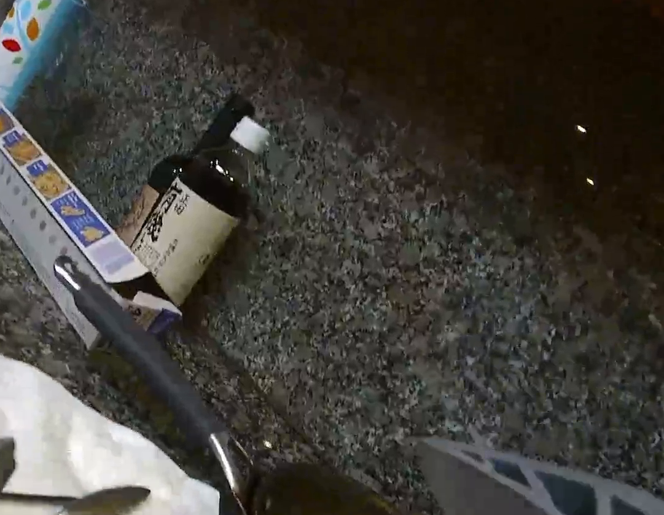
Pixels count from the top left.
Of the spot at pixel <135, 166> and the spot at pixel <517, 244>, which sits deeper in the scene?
spot at pixel <135, 166>

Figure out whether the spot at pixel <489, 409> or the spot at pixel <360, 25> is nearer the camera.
spot at pixel <489, 409>

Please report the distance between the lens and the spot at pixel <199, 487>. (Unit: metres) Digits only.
0.287

